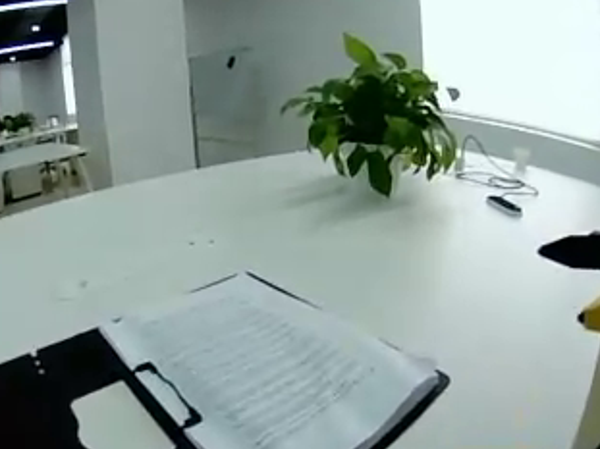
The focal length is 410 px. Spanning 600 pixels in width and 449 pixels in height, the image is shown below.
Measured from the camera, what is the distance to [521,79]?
1995 millimetres

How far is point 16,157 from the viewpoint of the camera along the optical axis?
88.53 inches

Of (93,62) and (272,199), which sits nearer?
(272,199)

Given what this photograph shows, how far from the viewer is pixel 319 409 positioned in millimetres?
301

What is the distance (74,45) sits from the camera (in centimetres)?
259.5

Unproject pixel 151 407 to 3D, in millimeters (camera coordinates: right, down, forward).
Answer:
(-124, 156, 305)

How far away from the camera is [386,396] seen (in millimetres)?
313

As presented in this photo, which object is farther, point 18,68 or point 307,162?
point 18,68

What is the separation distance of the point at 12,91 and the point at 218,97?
4.407 metres

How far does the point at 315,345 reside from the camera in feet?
1.259

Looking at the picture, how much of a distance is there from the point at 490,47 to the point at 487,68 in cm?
13.6

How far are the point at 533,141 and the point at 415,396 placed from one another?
2.219 meters

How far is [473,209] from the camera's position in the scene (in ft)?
3.015

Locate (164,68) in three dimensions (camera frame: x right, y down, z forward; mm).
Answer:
(-945, -1199, 2769)

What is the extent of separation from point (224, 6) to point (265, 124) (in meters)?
1.253

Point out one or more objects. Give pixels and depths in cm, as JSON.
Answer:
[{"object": "potted green plant", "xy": [375, 118], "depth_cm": 86.9}]

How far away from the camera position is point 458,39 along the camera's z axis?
2181 mm

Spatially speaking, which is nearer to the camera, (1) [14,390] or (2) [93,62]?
(1) [14,390]
